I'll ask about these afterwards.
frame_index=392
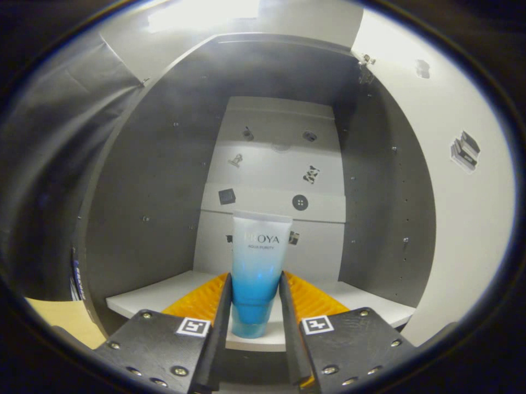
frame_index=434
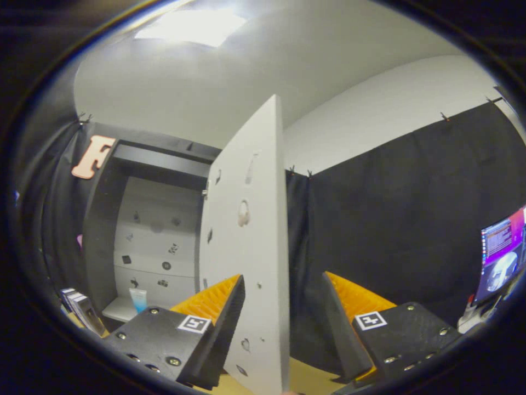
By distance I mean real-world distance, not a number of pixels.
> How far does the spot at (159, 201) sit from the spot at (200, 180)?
Around 23.8 cm
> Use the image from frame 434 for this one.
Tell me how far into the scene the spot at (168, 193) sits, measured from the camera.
Around 77.8 cm
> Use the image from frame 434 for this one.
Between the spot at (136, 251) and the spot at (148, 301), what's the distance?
Around 25.8 cm
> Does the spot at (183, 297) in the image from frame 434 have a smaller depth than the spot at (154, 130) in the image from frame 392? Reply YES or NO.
NO
